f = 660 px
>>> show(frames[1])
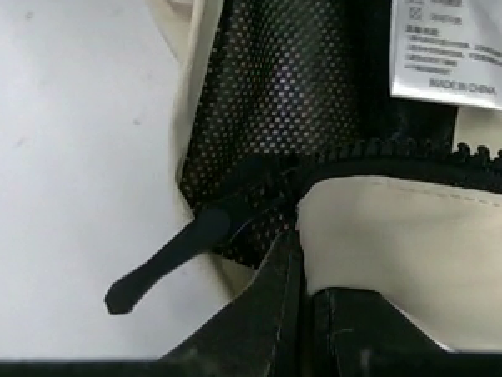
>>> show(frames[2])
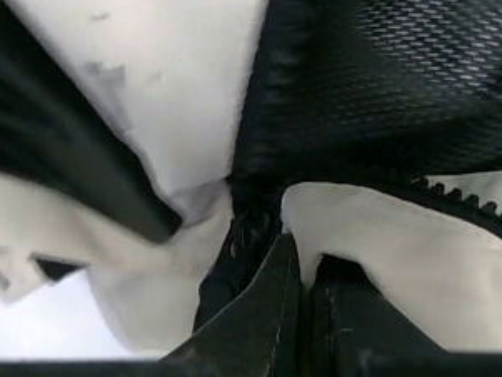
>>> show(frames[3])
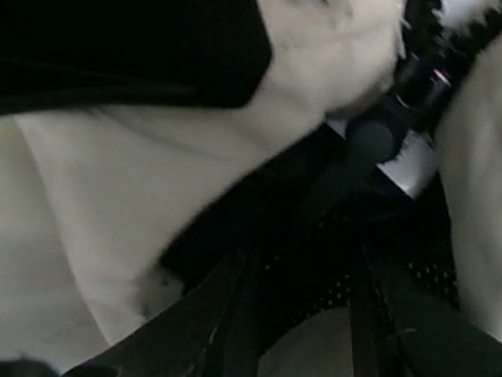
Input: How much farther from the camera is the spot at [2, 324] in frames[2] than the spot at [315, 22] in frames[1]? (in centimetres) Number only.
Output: 9.7
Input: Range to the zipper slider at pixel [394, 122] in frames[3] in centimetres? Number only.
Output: 12.5
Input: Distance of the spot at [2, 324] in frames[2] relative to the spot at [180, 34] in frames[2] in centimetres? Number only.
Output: 19.8
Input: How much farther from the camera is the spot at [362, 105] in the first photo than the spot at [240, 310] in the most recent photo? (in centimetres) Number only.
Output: 6.8
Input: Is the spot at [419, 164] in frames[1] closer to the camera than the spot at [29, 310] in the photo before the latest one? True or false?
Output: True
